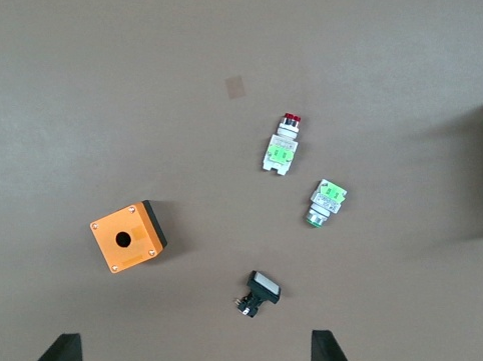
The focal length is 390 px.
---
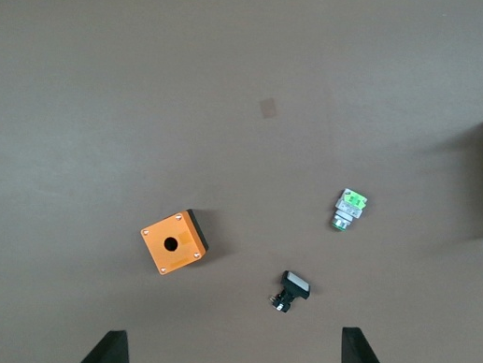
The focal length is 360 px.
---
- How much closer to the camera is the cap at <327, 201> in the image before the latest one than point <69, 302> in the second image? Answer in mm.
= 101
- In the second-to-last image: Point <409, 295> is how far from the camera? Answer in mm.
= 572
